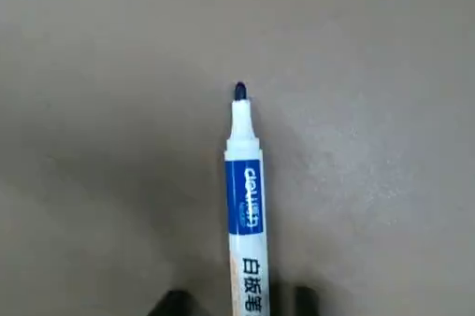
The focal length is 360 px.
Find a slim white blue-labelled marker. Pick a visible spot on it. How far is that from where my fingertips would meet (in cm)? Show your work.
Where the fingertips would meet: at (241, 301), depth ≈ 15.6 cm
Slim white blue-labelled marker: at (246, 205), depth ≈ 13.6 cm
Ahead = object depth − fingertip depth = 13.6 − 15.6 = -2.0 cm
Right of the fingertips ≈ 0.3 cm
Down from the fingertips ≈ -4.3 cm
Distance = √(ahead² + right² + down²) = √((-2.0)² + 0.3² + (-4.3)²) = 4.8 cm
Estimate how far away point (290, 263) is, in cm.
15.0
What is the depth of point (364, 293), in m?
0.15
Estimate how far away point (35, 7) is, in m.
0.14
